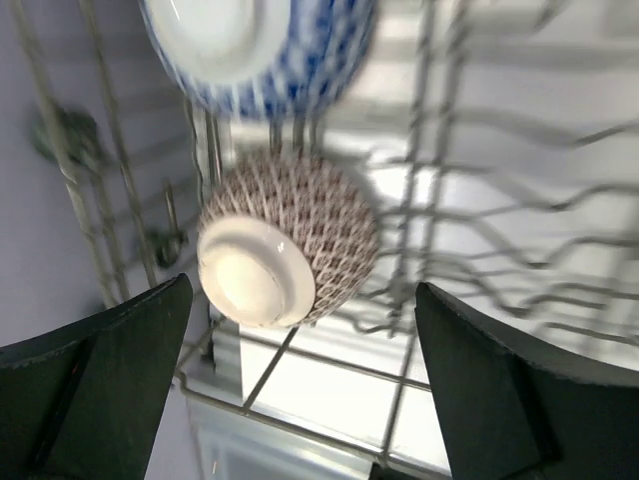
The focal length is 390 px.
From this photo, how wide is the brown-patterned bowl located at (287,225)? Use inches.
roughly 4.1 in

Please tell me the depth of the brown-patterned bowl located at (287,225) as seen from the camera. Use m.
roughly 0.196 m

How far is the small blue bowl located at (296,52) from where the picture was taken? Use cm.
roughly 16.3 cm

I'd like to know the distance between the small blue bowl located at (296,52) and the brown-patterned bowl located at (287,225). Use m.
roughly 0.078 m

